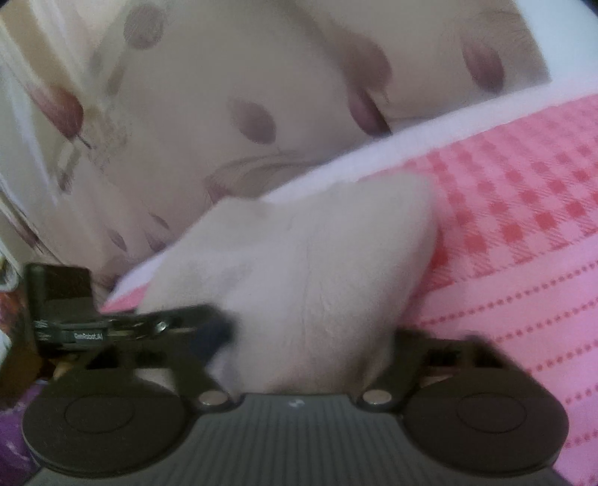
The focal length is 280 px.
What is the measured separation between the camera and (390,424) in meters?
0.049

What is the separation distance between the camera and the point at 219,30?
0.262 m

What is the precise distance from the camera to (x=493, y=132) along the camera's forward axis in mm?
198

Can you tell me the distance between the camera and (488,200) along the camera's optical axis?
0.159 m

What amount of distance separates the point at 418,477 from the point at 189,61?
0.432m

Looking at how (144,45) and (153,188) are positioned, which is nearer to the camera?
(144,45)

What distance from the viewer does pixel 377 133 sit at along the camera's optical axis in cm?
32.6

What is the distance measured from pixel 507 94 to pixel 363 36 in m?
0.183

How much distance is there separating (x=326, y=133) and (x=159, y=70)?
264 millimetres

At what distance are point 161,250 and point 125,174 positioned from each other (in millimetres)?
223

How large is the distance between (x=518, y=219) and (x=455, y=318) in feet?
0.254

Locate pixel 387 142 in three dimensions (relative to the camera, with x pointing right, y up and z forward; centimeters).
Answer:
(10.2, 12.6, 29.9)

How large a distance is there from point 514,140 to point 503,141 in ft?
0.037

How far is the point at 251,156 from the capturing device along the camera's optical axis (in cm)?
39.6

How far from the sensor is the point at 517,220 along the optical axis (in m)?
0.134

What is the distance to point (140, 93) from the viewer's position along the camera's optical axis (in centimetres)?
33.3

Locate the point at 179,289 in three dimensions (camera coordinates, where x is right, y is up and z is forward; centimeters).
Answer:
(-7.3, -2.3, 15.8)

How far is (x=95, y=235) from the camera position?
1.981 ft

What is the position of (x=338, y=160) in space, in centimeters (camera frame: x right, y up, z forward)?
(4.9, 11.4, 34.1)

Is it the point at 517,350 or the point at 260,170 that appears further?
the point at 260,170

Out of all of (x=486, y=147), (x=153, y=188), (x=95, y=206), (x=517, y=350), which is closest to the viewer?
(x=517, y=350)

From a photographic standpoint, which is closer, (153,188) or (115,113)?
(115,113)

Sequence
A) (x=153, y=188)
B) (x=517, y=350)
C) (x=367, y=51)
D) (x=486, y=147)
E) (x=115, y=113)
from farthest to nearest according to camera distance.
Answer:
(x=153, y=188), (x=115, y=113), (x=367, y=51), (x=486, y=147), (x=517, y=350)
